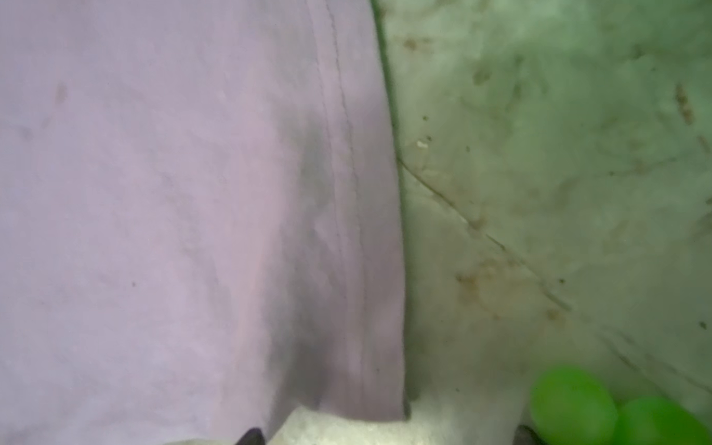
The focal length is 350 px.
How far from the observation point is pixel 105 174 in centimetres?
13.4

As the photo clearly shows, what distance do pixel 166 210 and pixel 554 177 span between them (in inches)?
4.75

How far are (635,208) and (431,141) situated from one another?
53mm

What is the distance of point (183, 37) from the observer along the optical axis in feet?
0.397

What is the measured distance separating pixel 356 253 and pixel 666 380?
0.281ft

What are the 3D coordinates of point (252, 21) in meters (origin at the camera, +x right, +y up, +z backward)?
(-0.030, 0.056, -0.113)

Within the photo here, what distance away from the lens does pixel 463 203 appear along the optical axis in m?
0.094

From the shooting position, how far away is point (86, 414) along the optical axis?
0.145 metres

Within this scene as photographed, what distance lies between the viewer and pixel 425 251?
98mm

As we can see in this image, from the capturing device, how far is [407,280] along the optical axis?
0.100 meters

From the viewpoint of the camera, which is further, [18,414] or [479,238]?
[18,414]

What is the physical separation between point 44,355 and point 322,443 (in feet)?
0.400

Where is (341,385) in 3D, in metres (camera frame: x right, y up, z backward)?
(-0.004, -0.048, -0.108)

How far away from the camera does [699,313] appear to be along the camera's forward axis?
0.244 feet

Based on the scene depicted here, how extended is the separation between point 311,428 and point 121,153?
109 mm

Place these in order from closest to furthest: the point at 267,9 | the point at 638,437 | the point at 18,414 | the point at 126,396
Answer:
the point at 638,437
the point at 267,9
the point at 126,396
the point at 18,414

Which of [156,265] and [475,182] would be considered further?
[156,265]

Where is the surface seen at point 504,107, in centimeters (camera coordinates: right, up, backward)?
(3.9, 2.8, -9.0)

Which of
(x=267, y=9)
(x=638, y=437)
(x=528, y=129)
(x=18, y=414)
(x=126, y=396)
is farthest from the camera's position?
(x=18, y=414)

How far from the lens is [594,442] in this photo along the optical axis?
0.071 metres

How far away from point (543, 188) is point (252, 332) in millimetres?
97

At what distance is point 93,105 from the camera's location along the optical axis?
13.5cm

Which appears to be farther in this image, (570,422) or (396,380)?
(396,380)
